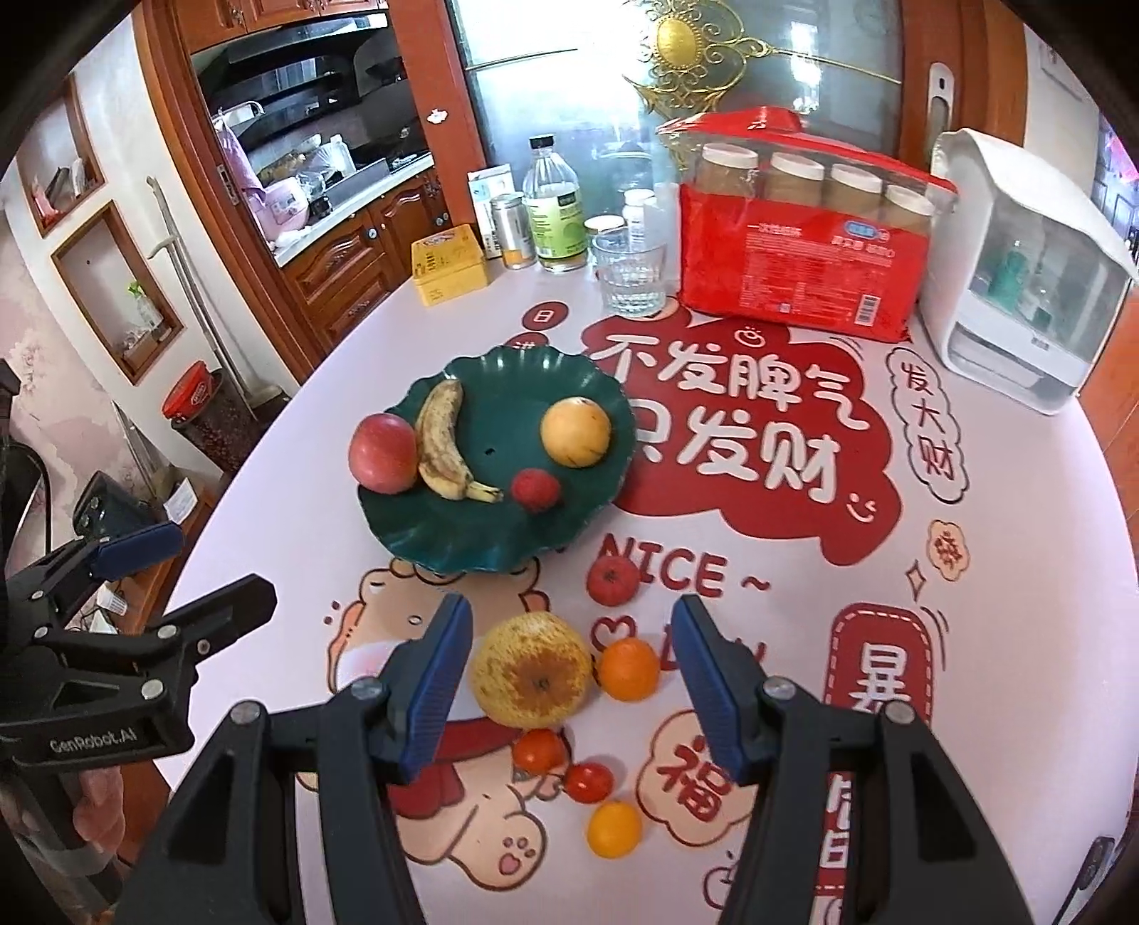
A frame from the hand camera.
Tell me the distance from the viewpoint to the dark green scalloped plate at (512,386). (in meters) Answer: 0.408
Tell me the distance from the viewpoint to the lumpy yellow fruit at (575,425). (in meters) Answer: 0.318
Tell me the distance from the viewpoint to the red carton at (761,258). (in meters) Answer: 0.367
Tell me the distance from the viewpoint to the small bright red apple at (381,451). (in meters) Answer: 0.313
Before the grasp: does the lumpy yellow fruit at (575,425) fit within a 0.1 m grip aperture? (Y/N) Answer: Y
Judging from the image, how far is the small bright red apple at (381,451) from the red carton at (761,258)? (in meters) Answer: 0.401
